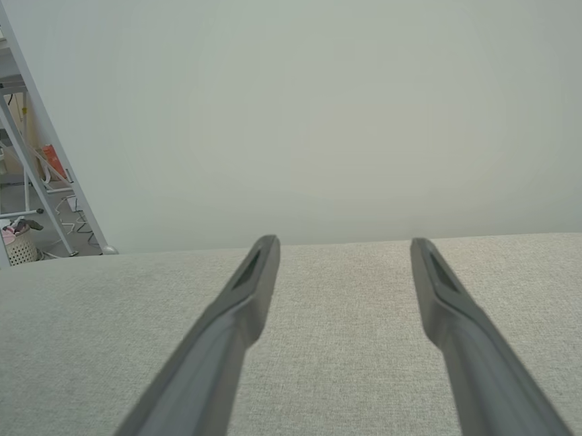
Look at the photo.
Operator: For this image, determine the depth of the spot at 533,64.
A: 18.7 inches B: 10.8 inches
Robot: A
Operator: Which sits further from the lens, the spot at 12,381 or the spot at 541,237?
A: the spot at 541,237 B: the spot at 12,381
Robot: A
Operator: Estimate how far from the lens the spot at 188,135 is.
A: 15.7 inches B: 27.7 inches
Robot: B
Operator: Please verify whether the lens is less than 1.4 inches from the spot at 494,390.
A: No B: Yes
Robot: A
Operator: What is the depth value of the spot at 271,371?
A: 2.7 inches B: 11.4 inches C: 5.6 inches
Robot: B
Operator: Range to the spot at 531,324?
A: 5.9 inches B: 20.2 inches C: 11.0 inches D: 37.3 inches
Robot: C
